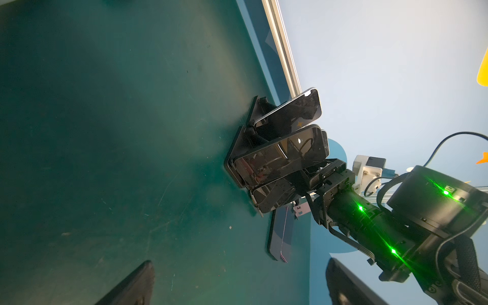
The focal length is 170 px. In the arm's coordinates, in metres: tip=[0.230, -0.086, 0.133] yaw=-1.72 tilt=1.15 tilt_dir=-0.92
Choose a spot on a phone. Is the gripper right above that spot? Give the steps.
Phone: at (295, 151)
Going straight down, the gripper lands at: (126, 245)
Error right in the image ≈ 0.174 m
Error up in the image ≈ 0.111 m
Image right, in the arm's axes = (cos(yaw), sin(yaw)) = (cos(-1.72), sin(-1.72)) = (-0.149, -0.989)
Image up, in the arm's axes = (-sin(yaw), cos(yaw)) = (0.989, -0.149)
Move = error right * image right + error up * image up = 0.174 * (-0.149, -0.989) + 0.111 * (0.989, -0.149) = (0.084, -0.189) m
Goal = tip + move = (0.230, -0.086) + (0.084, -0.189) = (0.314, -0.275) m
Distance to move = sqrt(0.084^2 + (-0.189)^2) = 0.207 m
Lined up (within 0.02 m)? 0.207 >= 0.02, so no
